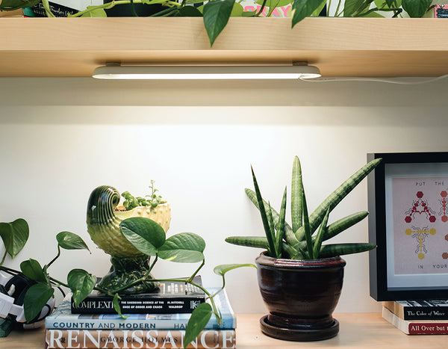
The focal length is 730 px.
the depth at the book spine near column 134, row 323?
1.2 m.
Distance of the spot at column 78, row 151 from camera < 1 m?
No.
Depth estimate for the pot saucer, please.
1.2 m.
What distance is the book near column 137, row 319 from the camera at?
1.2 m.
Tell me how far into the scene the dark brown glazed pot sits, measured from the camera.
1.2 m.
